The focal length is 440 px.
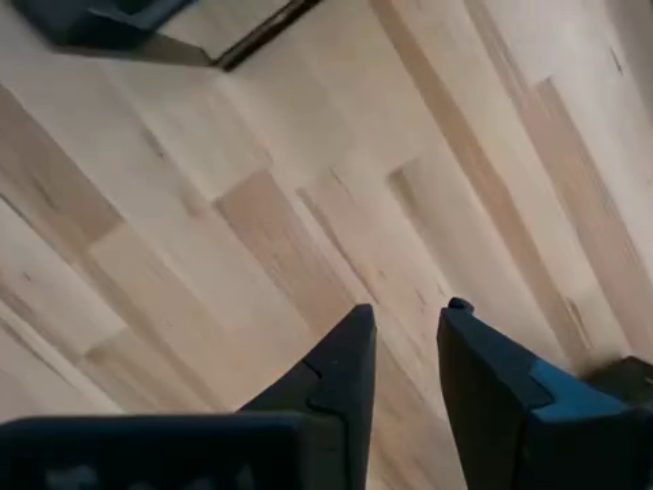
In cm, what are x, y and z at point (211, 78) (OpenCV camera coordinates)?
(-6.0, -8.8, 23.9)

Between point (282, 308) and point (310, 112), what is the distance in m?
0.121

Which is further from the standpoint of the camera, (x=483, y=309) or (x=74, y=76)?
(x=483, y=309)

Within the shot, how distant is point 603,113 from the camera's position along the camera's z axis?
10.07 inches

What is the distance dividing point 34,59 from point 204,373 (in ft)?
0.651

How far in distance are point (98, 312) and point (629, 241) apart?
34.8cm

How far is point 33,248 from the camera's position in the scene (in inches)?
10.33

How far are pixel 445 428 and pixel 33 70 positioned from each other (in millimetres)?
340

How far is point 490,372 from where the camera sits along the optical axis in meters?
0.070

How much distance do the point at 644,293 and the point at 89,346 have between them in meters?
0.379

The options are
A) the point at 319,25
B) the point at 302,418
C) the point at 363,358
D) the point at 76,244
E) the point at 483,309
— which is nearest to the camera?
the point at 302,418

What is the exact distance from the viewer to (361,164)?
258 mm

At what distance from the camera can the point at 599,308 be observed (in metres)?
0.302

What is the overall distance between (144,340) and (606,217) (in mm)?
310

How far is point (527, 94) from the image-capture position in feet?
0.821

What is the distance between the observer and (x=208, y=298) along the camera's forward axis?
10.99 inches

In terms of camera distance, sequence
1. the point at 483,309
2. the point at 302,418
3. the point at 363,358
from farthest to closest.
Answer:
1. the point at 483,309
2. the point at 363,358
3. the point at 302,418

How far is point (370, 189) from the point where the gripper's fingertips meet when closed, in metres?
0.164

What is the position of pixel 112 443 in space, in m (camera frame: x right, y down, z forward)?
(-0.017, 0.015, 0.036)

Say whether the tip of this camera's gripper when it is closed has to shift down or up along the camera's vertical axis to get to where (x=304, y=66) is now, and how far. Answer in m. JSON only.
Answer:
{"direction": "up", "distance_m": 0.115}

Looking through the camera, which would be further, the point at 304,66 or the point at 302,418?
the point at 304,66

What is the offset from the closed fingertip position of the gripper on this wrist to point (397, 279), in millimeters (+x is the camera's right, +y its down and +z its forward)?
(26, 4, 176)

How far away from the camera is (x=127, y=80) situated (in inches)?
9.36

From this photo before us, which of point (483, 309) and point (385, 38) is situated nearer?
point (385, 38)

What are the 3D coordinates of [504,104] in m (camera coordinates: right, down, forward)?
(0.105, -0.083, 0.251)

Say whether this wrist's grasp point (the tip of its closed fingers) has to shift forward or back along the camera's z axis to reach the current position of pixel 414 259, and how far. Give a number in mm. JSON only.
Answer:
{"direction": "forward", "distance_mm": 172}

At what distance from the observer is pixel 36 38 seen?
0.229m
